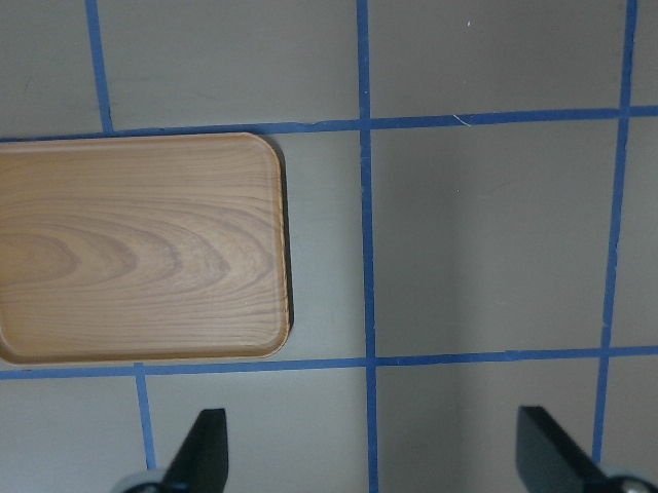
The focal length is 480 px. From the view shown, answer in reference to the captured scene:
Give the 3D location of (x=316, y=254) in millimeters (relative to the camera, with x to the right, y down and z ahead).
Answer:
(-15, 6, 474)

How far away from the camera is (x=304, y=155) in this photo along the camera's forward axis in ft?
1.492

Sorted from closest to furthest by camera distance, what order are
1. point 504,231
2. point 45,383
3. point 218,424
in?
point 218,424 < point 504,231 < point 45,383

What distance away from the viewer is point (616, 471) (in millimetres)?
523

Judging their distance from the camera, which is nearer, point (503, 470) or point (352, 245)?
point (352, 245)

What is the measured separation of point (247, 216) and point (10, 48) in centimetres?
26.4

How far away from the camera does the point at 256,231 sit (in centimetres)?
46.8

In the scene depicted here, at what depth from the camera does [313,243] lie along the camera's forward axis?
0.472 meters

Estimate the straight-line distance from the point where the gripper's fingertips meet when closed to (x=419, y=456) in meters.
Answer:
0.407

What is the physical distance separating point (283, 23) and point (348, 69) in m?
0.071

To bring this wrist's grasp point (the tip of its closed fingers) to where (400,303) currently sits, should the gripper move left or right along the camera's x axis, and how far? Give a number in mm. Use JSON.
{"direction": "right", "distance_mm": 57}

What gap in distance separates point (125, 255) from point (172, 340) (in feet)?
0.324

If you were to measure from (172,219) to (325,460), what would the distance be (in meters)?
0.306

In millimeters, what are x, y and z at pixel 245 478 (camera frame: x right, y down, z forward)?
(-95, 254, 526)

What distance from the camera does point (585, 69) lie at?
438 millimetres

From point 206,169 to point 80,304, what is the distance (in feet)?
0.628

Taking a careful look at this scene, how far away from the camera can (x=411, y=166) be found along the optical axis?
1.498ft

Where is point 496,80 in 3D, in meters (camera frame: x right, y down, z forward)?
(0.152, -0.155, 0.440)

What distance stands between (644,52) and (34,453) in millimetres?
740

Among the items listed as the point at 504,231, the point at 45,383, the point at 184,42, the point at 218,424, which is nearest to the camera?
the point at 218,424

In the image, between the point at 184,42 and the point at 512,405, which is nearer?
the point at 184,42

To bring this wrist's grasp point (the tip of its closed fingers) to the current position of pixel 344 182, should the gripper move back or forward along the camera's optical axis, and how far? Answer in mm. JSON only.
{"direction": "forward", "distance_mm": 300}

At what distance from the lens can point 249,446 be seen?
51.8cm

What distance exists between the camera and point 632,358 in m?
0.496

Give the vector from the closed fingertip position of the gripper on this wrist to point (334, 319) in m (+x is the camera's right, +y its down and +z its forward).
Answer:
(-0.009, 0.016, 0.328)

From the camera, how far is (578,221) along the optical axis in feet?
1.530

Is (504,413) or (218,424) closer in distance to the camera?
(218,424)
